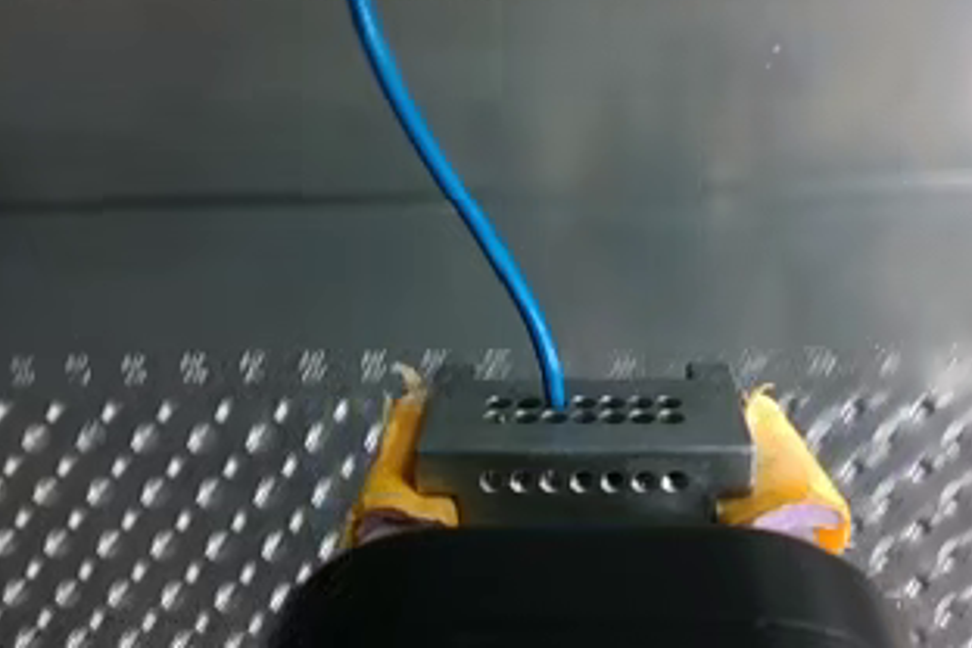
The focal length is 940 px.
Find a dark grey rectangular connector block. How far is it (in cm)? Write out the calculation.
Position in the image: (624, 459)
Edges: (418, 448), (748, 444)
Apparent size = √((748 − 418)² + (448 − 444)²) = 330 px
Physical size ≈ 4.3 cm
Depth = focal length × physical size ÷ apparent size = 940 × 4.3 ÷ 330 = 12.2 cm
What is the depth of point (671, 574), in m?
0.085
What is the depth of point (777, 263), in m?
0.276
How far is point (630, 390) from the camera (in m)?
0.132
